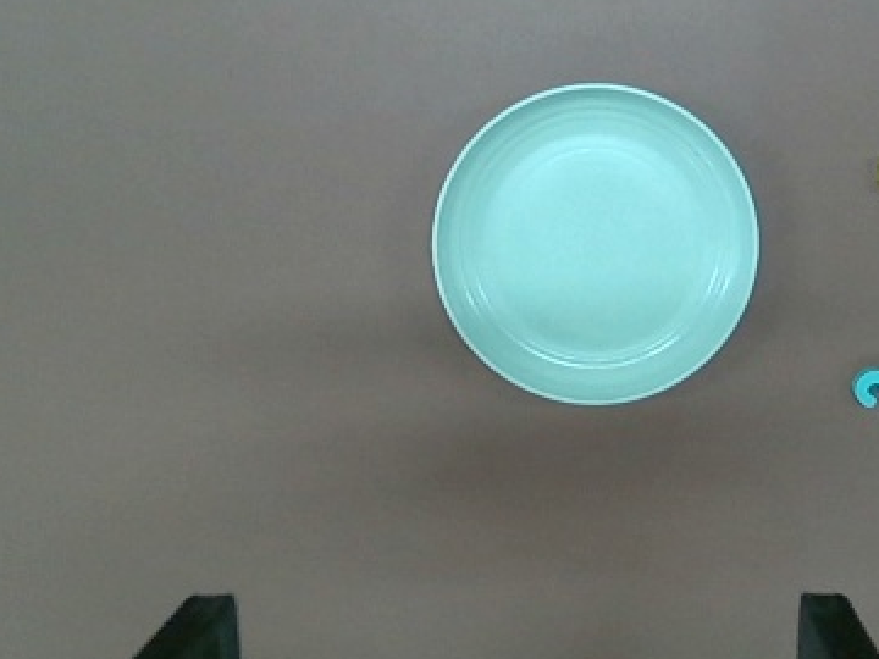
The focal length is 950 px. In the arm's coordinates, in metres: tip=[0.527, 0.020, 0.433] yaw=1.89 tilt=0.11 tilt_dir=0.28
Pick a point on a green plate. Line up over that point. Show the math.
Green plate: at (592, 223)
Where the gripper would land: (567, 218)
Offset right in the picture: about 0.016 m
Offset up in the picture: about -0.004 m
Picture right, in the arm's axes = (cos(yaw), sin(yaw)) = (cos(1.89), sin(1.89)) = (-0.314, 0.949)
Picture up, in the arm's axes = (-sin(yaw), cos(yaw)) = (-0.949, -0.314)
Move = offset right * picture right + offset up * picture up = 0.016 * (-0.314, 0.949) + (-0.004) * (-0.949, -0.314) = (-0.001, 0.016) m
Goal = tip + move = (0.527, 0.020) + (-0.001, 0.016) = (0.526, 0.036) m
Distance to move = sqrt((-0.001)^2 + 0.016^2) = 0.016 m
Lined up to begin with (within 0.02 m)? 0.016 < 0.02, so yes
